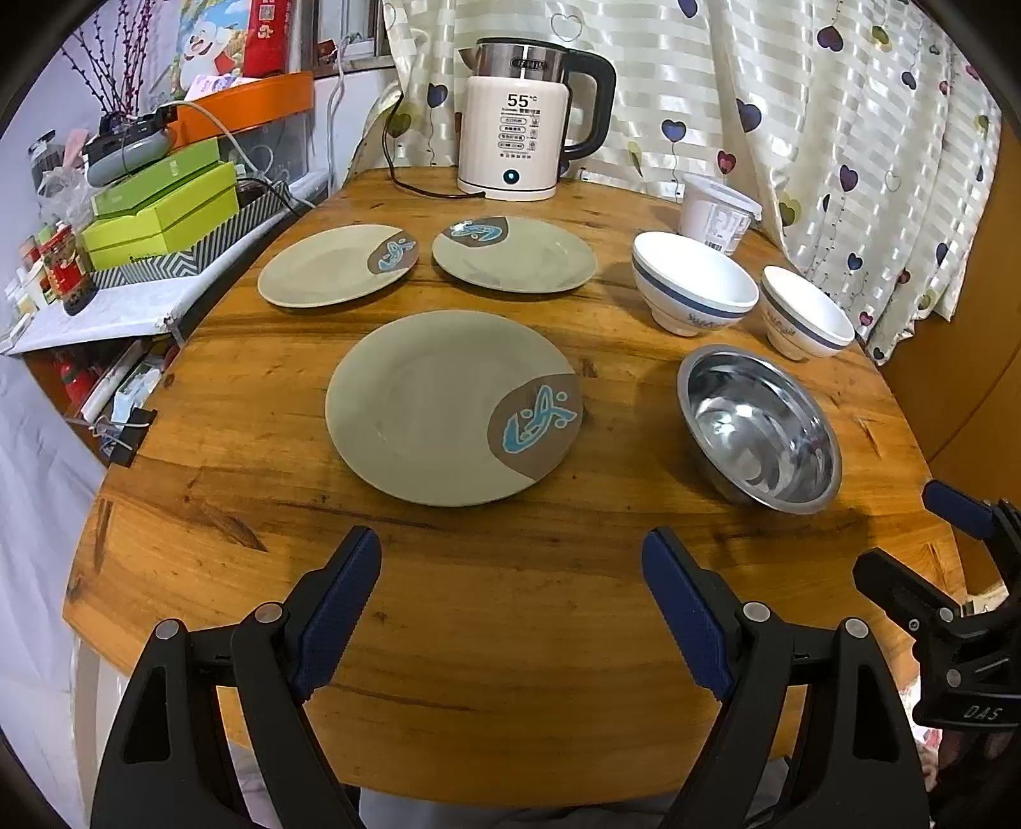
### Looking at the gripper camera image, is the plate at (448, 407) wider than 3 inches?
yes

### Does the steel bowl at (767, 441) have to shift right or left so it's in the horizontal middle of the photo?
left

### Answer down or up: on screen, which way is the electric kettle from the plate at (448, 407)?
up

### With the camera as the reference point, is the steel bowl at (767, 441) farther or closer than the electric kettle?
closer

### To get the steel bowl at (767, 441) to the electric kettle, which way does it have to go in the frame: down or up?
up

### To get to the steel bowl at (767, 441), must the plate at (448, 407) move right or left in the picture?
right

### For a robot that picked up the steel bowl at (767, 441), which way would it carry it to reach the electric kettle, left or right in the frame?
left

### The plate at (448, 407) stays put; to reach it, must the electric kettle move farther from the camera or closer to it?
closer

